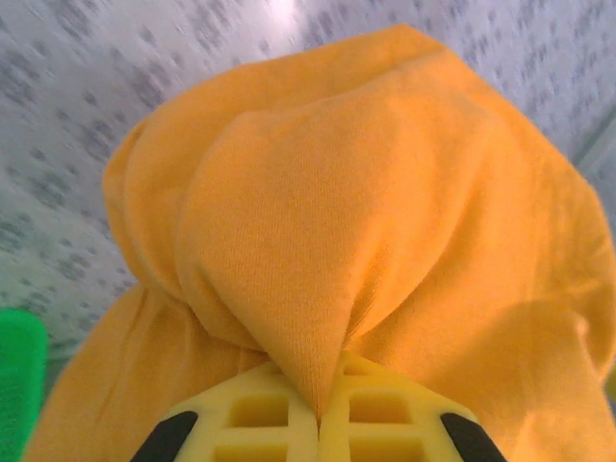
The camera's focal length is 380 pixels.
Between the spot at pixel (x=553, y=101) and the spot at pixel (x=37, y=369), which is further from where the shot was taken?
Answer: spot at pixel (x=553, y=101)
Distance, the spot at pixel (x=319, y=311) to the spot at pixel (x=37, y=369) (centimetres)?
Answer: 54.5
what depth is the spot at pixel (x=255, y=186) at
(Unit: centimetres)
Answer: 9.1
